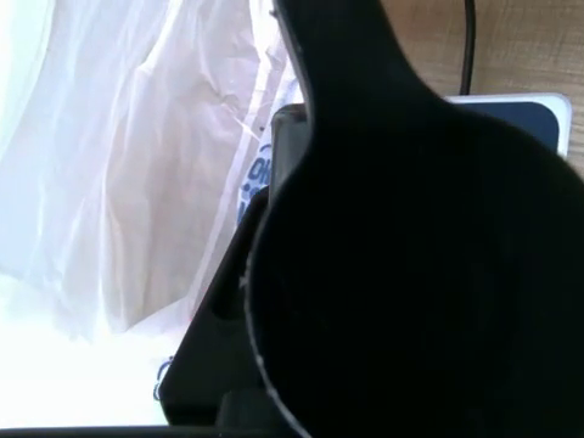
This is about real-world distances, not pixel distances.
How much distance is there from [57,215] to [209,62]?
0.159 metres

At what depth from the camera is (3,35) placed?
0.670 feet

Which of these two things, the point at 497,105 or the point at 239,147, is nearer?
the point at 497,105

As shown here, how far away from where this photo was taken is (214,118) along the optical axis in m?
0.309

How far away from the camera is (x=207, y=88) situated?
311 millimetres

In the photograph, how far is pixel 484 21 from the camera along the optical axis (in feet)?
0.708

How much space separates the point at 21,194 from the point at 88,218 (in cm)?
6.4

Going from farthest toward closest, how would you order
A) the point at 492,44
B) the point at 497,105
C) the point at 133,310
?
1. the point at 133,310
2. the point at 492,44
3. the point at 497,105

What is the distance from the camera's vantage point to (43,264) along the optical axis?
29.3 cm

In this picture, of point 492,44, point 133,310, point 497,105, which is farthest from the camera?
point 133,310

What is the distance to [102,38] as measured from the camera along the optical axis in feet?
0.852

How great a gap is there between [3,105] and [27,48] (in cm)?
3.3

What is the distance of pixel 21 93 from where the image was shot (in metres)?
0.219

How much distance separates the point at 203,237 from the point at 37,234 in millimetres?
112

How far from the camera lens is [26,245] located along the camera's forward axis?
0.273 metres

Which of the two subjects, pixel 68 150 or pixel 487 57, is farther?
pixel 68 150

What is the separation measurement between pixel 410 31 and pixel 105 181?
24.9 cm

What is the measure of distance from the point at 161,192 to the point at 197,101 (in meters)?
0.080

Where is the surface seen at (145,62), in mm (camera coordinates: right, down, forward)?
(-108, -115, 295)

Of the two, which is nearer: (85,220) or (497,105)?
(497,105)

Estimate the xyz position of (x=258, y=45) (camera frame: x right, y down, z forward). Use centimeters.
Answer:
(-2.4, -12.7, 29.0)

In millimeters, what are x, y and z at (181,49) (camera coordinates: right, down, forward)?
(-83, -129, 304)

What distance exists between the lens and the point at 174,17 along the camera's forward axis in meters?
0.287
